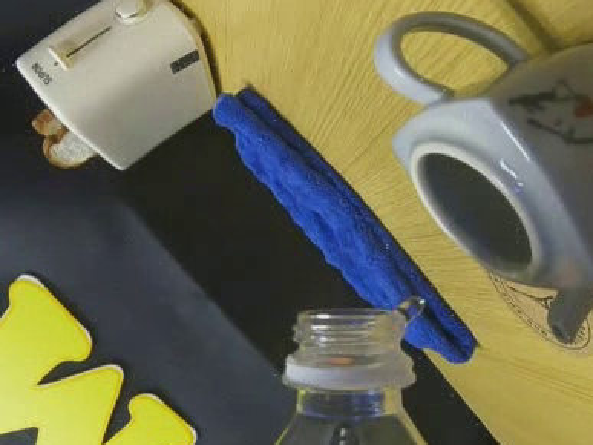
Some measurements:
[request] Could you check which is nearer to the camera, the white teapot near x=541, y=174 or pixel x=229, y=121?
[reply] Looks like the white teapot near x=541, y=174.
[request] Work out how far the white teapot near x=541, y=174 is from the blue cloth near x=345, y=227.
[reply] I get 13.1 inches.
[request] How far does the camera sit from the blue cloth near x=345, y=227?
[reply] The camera is 16.4 inches from the blue cloth near x=345, y=227.
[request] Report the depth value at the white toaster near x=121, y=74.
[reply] 16.3 inches from the camera.
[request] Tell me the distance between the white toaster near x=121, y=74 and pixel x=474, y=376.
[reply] Just about 19.4 inches.
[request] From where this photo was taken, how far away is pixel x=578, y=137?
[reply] Estimated at 3.5 inches.
